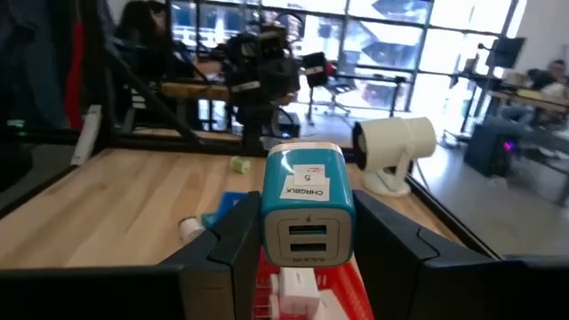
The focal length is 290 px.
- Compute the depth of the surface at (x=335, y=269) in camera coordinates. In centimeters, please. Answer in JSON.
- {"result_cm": 34.5}
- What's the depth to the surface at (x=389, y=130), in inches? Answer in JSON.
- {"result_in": 24.2}
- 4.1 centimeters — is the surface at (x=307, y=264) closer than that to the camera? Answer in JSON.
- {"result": false}
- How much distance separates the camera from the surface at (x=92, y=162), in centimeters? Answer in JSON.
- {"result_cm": 62.6}
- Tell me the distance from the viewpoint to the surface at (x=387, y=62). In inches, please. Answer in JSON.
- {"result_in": 161.4}
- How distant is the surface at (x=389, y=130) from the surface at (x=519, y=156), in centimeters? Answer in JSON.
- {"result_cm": 313.1}
